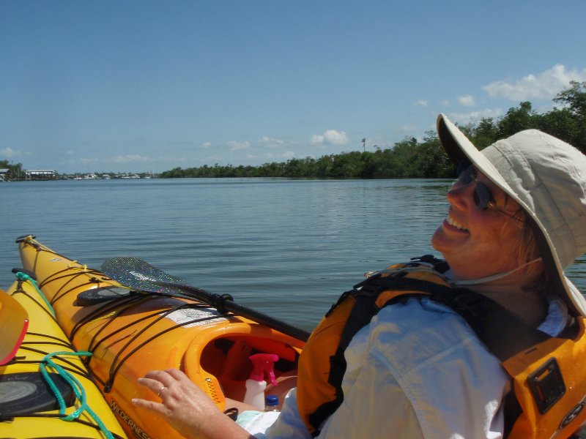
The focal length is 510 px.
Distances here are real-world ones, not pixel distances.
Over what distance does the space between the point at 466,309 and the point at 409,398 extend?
25cm

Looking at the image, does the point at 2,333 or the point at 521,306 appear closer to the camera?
the point at 521,306

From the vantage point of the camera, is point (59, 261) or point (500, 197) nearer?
point (500, 197)

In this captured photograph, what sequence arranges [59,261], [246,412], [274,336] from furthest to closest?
1. [59,261]
2. [274,336]
3. [246,412]

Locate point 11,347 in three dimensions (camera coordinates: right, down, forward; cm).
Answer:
(-146, 67, 263)

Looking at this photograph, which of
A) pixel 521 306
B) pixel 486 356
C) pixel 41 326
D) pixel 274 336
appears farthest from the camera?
pixel 41 326

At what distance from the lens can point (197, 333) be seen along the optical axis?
3033 mm

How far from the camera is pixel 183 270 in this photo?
28.2 ft

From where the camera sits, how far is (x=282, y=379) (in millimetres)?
3115

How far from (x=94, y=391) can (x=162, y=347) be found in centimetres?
43

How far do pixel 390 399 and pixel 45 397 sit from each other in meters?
1.94

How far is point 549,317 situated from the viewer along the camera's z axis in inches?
50.1

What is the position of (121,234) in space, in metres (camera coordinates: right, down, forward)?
(-4.39, 0.38, 12.97)

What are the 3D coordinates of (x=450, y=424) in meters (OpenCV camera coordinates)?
(0.32, 0.42, 1.04)

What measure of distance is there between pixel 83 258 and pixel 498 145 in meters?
9.89

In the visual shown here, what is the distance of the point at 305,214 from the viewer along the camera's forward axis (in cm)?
1753

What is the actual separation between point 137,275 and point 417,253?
6.15 meters

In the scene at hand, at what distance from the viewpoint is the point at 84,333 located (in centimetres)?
364

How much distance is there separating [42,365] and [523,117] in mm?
46599

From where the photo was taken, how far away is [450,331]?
1112mm

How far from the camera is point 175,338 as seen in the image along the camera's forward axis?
9.81 feet

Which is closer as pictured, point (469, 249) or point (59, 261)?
point (469, 249)

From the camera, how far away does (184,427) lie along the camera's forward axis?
1.49 meters
